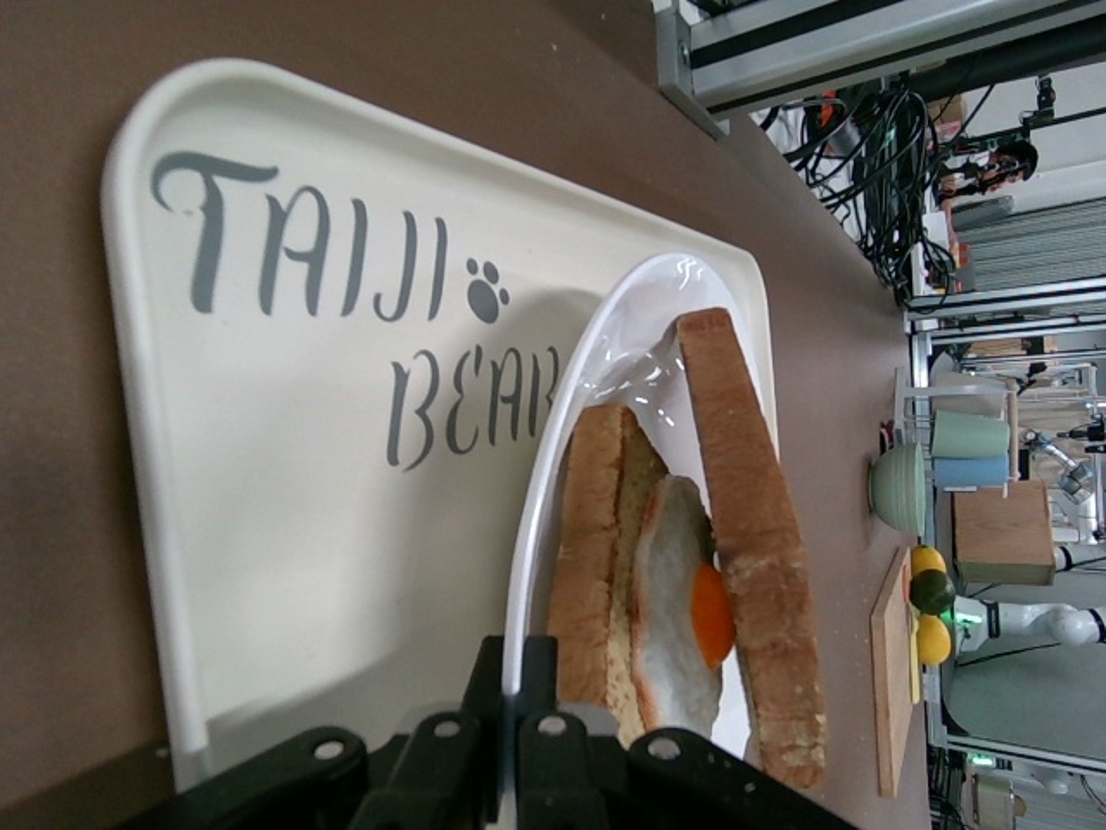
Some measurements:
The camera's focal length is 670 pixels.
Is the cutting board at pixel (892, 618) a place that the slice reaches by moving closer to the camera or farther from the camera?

farther

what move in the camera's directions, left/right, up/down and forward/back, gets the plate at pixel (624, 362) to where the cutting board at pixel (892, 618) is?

right by 42.7 cm, down by 28.2 cm, forward by 67.3 cm

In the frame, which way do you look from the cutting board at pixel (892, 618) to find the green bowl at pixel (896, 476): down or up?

up

